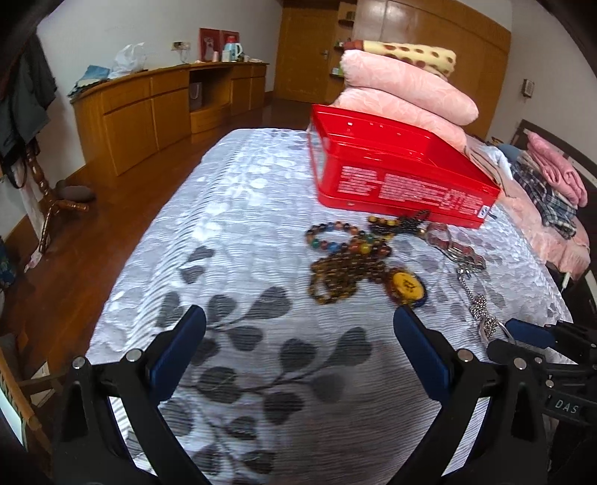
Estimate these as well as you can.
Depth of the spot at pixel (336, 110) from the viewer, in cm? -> 35.5 cm
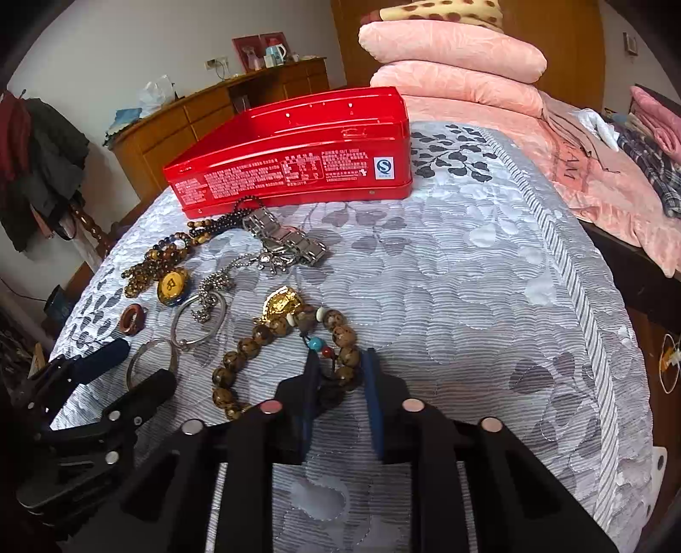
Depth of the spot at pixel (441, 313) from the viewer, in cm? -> 13.5 cm
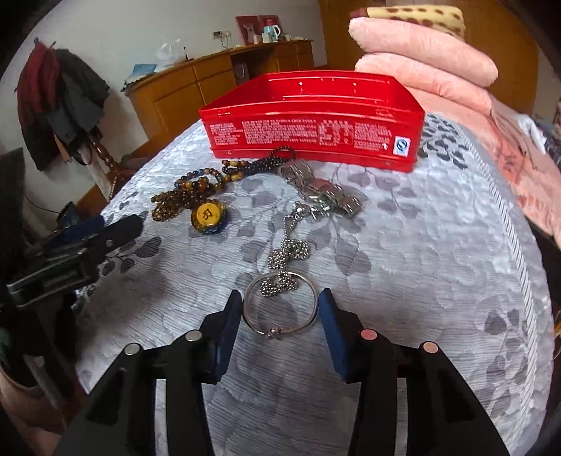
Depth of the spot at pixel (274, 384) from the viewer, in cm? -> 9.9 cm
